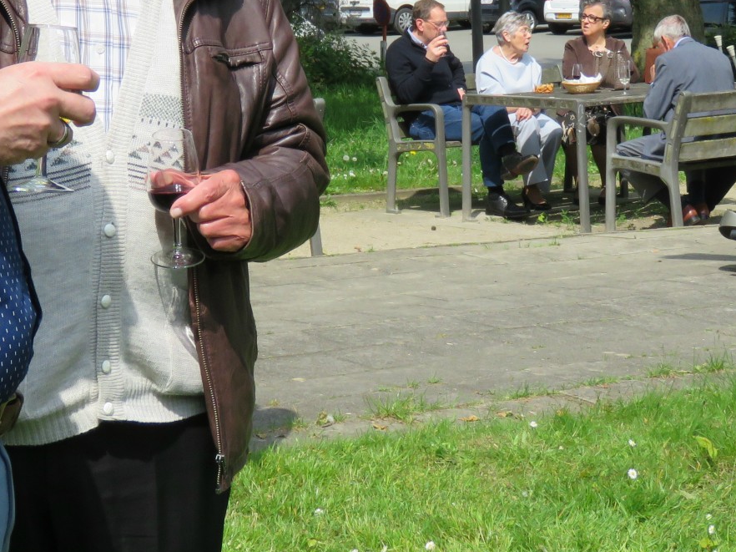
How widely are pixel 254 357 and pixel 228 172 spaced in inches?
14.3

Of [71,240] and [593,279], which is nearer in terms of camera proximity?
[71,240]

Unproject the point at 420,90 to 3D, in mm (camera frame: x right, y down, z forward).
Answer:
(400, -1399, 12562)

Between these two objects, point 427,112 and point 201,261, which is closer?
point 201,261

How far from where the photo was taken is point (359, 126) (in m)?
17.3

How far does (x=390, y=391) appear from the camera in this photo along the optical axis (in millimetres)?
6427

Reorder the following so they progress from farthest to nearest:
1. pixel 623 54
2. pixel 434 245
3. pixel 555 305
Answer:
pixel 623 54
pixel 434 245
pixel 555 305

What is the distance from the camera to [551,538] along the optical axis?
464cm

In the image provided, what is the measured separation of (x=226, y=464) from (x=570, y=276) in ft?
21.0

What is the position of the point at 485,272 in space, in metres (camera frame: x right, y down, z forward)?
(0.64, -0.02, 9.16)

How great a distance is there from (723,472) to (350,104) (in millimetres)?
15219

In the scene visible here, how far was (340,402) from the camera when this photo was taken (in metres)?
6.25

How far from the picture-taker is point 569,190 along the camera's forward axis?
1252 centimetres

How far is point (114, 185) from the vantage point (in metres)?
2.66

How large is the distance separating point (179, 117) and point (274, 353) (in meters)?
4.46

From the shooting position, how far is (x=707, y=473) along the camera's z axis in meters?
5.16

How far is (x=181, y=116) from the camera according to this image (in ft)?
8.99

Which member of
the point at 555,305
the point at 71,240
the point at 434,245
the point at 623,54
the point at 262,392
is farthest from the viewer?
the point at 623,54

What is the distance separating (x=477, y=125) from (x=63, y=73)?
1048 centimetres

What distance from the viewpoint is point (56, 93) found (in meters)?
1.99

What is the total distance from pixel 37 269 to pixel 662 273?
6747 mm

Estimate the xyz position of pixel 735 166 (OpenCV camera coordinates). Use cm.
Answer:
(248, -74, 1126)
